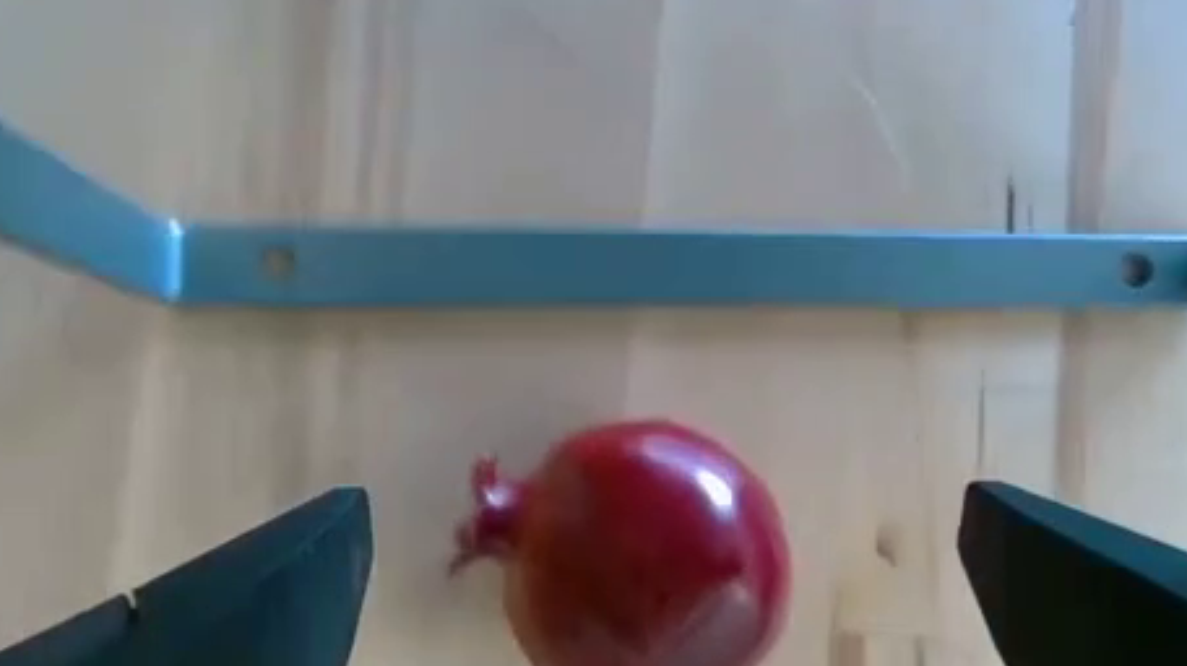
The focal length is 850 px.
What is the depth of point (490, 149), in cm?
16.3
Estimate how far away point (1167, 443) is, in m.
0.17
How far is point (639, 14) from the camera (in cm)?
16.7
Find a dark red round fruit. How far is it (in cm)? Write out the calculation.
Pixel: (639, 563)
Edge pixels: (506, 609), (782, 524)
Size in pixels = √((782 - 506)² + (609 - 524)²) = 289 px
Real size ≈ 4.4 cm
Distance = focal length × real size / size in pixels = 850 × 4.4 / 289 = 12.9 cm
